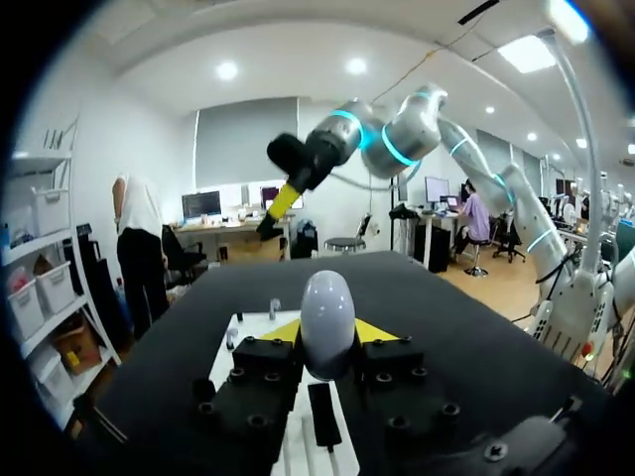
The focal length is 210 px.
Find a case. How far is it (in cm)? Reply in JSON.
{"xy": [327, 308], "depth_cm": 9.3}
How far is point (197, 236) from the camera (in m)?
2.560
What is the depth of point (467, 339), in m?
0.244
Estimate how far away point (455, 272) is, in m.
2.233
